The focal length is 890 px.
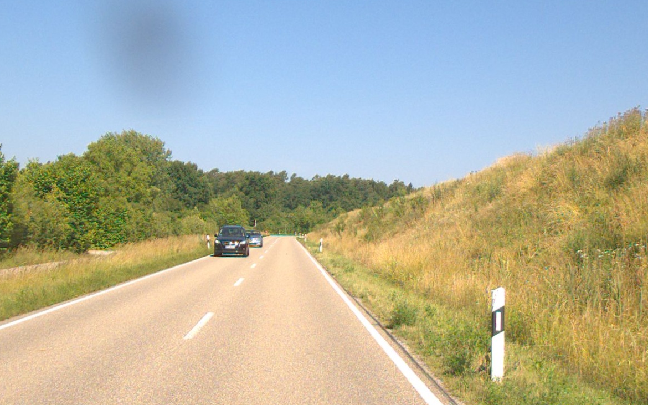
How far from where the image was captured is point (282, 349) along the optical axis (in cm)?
1131

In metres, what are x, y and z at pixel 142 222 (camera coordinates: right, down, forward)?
(-15.64, 1.69, 76.91)

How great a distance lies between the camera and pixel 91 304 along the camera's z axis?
55.1ft

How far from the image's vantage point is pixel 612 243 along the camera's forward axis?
1665 centimetres

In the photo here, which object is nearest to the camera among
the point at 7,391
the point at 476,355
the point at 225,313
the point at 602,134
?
the point at 7,391

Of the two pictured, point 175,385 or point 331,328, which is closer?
point 175,385

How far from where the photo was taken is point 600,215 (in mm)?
18718

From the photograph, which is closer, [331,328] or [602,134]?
[331,328]

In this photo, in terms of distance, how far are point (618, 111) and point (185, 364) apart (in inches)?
881

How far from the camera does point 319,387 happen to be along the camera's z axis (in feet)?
28.2

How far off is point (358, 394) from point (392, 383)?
659mm

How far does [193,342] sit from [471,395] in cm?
464

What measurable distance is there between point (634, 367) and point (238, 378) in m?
4.12

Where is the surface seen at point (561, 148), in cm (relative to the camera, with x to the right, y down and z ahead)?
(894, -192, 3391)

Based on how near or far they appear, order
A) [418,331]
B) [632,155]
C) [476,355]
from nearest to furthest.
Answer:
1. [476,355]
2. [418,331]
3. [632,155]

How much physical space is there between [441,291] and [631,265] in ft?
23.4

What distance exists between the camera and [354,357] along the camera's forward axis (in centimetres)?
1072

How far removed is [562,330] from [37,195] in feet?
132

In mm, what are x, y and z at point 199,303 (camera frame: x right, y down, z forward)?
(-2474, 1913, 17684)

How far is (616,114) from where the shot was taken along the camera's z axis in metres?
30.5

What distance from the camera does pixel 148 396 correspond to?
7996mm

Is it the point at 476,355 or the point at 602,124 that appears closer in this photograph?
the point at 476,355

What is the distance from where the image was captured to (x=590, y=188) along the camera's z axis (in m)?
23.1
